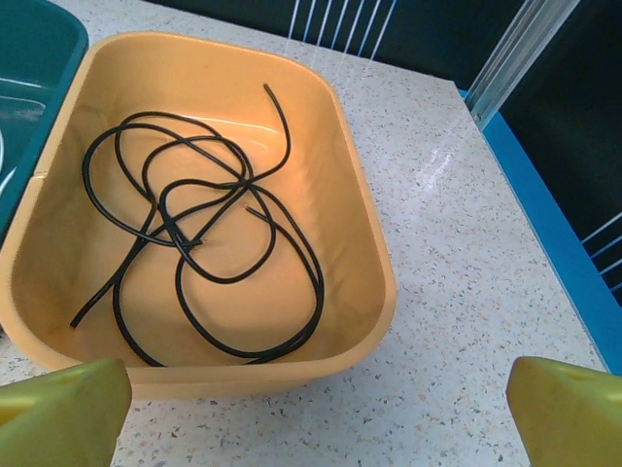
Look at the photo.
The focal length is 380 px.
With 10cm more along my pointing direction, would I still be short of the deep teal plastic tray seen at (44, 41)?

Yes

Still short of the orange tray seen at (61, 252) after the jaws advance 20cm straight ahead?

No

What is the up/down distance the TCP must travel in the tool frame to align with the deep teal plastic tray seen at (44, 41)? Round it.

About 8cm up.

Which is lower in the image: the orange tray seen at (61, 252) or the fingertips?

In the image, the fingertips appear lower than the orange tray seen at (61, 252).

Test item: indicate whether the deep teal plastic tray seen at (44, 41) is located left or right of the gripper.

Looks like left.

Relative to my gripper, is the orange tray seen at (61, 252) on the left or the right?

Should be left.

